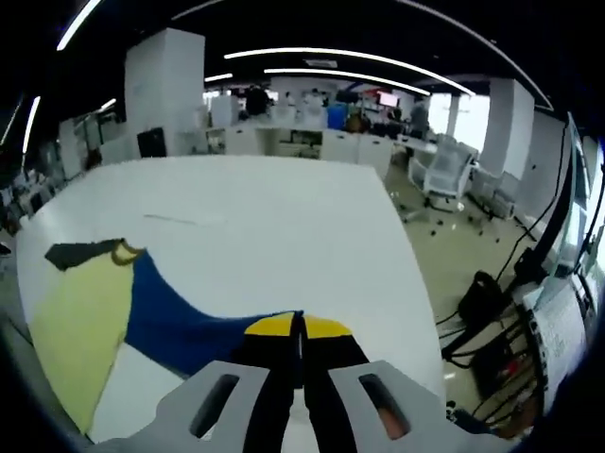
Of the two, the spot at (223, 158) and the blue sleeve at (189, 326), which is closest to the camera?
The blue sleeve at (189, 326)
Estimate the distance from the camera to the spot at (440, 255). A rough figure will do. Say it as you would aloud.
One hundred forty-eight centimetres
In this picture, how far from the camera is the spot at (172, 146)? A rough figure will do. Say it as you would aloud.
Two hundred thirty-eight centimetres
